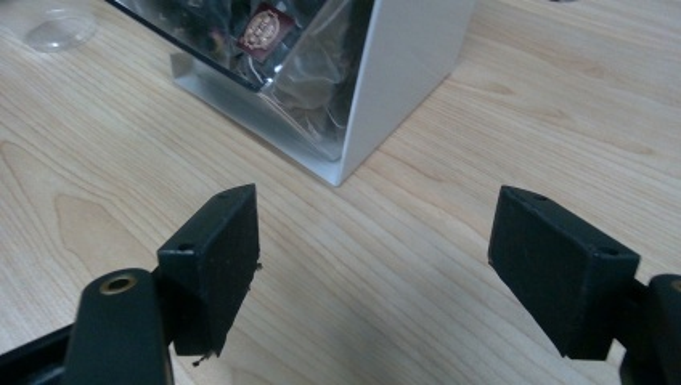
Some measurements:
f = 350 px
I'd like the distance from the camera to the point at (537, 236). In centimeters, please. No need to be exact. 8
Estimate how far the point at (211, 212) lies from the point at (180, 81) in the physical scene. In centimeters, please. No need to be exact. 18
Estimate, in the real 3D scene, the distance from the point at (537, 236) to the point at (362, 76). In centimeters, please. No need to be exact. 9
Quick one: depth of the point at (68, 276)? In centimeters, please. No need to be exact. 15
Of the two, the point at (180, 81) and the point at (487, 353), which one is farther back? point at (180, 81)
